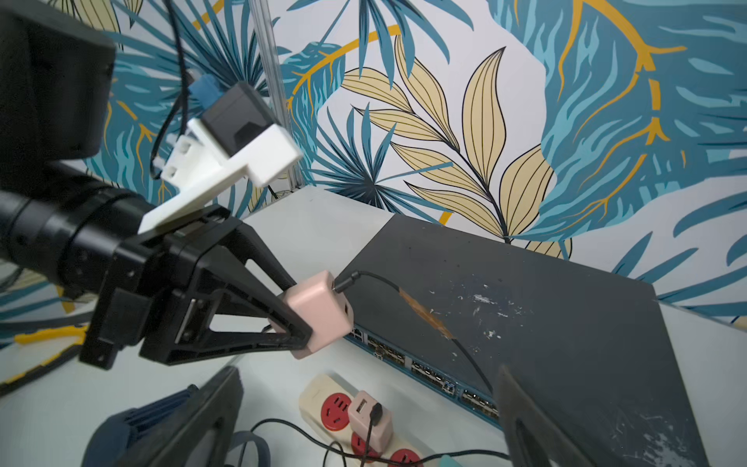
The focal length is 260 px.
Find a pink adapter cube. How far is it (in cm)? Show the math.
Pixel: (323, 307)
Endpoints: (296, 284), (329, 344)
Size in pixels = √((329 − 296)² + (344 − 284)²) = 68 px
Physical size ≈ 4.5 cm
Depth = focal length × physical size ÷ size in pixels = 260 × 4.5 ÷ 68 = 17.2 cm
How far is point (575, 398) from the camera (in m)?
0.286
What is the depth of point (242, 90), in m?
0.133
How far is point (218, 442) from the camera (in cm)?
8.2
